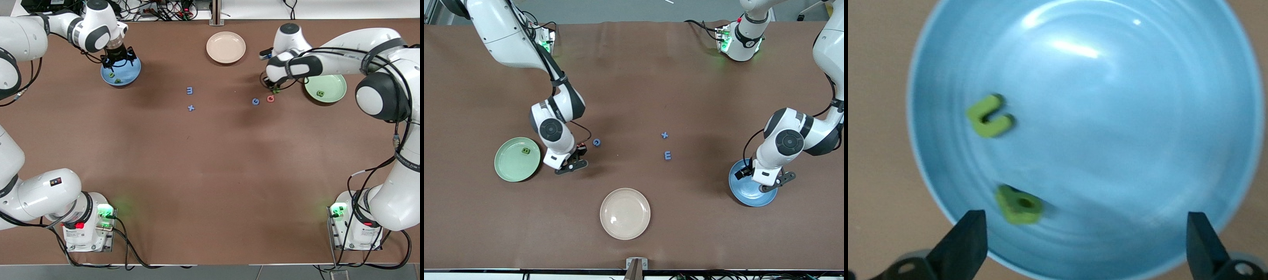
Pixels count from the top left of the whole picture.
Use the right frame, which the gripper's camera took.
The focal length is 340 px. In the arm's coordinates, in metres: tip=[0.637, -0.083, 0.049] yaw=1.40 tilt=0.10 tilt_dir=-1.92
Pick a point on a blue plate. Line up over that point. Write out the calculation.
Blue plate: pixel (1113, 107)
Going straight down, the gripper lands at: (1098, 196)
Gap right in the image ≈ 0.010 m
Gap up in the image ≈ 0.055 m
Image right, in the arm's axes = (cos(yaw), sin(yaw)) = (cos(1.40), sin(1.40)) = (0.170, 0.985)
Image up, in the arm's axes = (-sin(yaw), cos(yaw)) = (-0.985, 0.170)
Move = gap right × image right + gap up × image up = 0.010 × (0.170, 0.985) + 0.055 × (-0.985, 0.170) = (-0.052, 0.019) m
Target = tip + move = (0.637, -0.083) + (-0.052, 0.019) = (0.585, -0.064) m
Length of the move = √((-0.052)² + 0.019²) = 0.055 m
Lined up before moving (within 0.02 m)? 0.055 ≥ 0.02, so no
